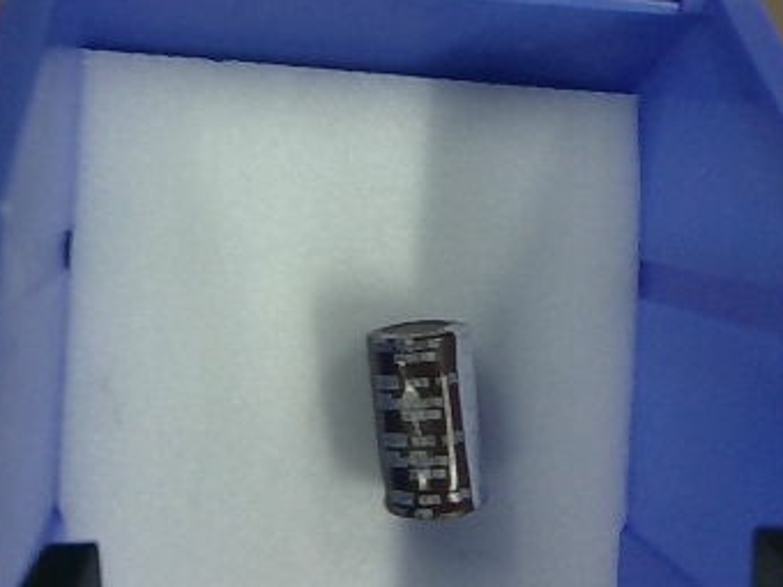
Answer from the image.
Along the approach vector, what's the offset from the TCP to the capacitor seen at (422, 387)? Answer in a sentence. In the pointing direction, the distance still to close between the jaws and the capacitor seen at (422, 387) is 14.4 centimetres.
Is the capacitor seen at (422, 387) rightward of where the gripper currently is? yes
